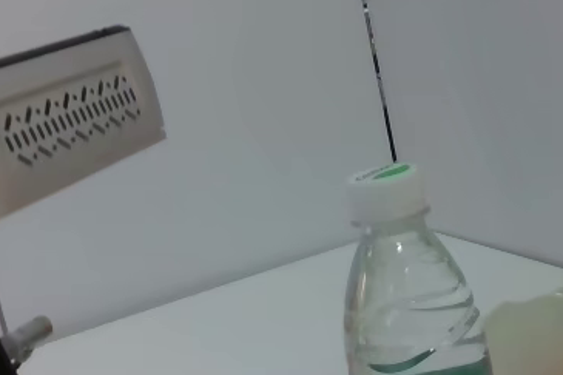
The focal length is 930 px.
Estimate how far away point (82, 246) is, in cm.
85.2
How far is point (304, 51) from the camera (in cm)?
91.9
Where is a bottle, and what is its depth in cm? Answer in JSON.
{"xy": [414, 340], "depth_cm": 37.1}
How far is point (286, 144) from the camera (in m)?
0.921
